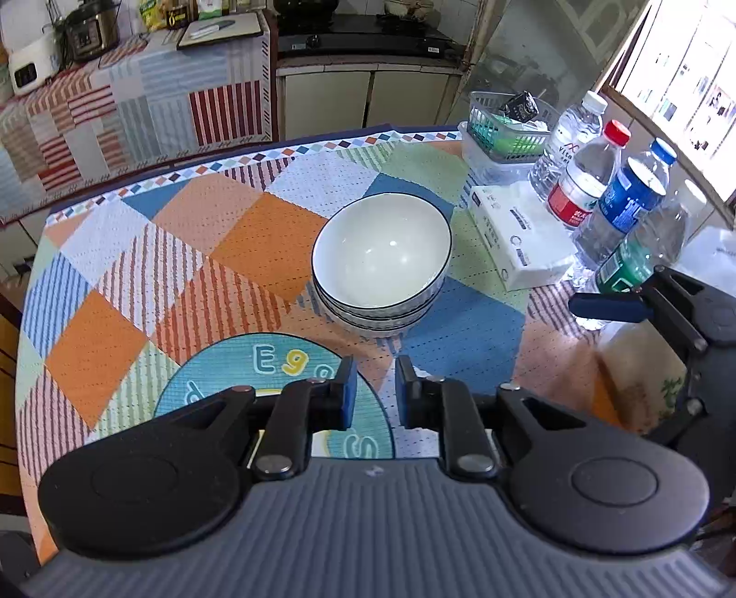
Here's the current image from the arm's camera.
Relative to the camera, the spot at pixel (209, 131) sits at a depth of 105 centimetres.
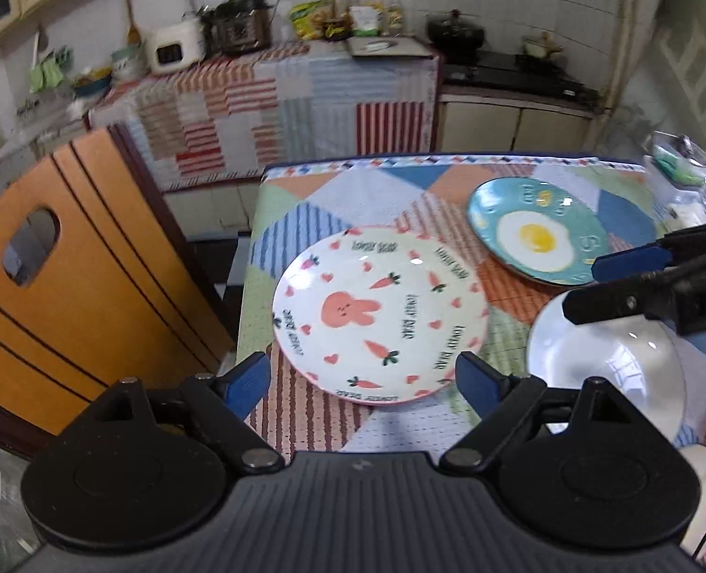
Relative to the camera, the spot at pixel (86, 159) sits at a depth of 30 centimetres.
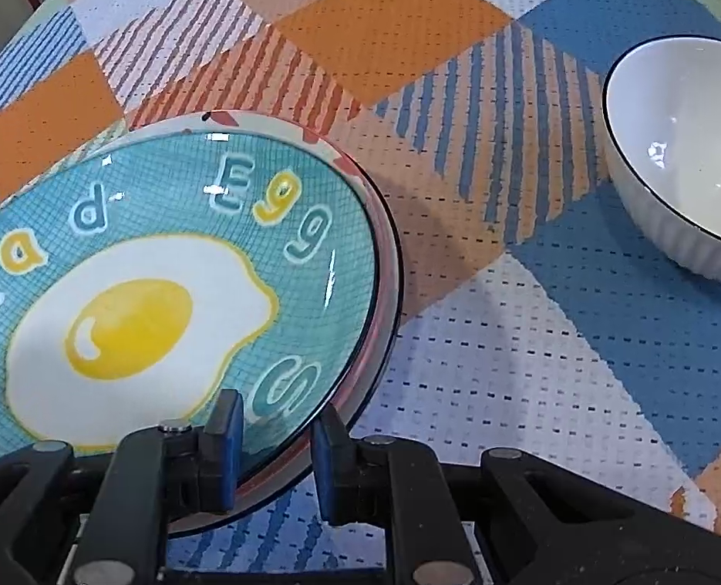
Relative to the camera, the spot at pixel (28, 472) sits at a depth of 7 centimetres.
